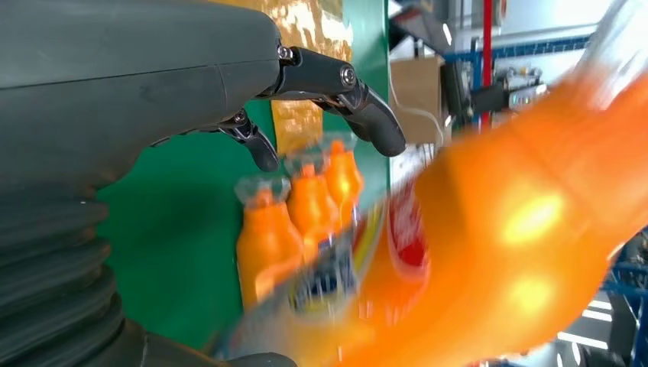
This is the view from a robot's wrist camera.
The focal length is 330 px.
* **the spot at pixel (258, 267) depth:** 357 mm
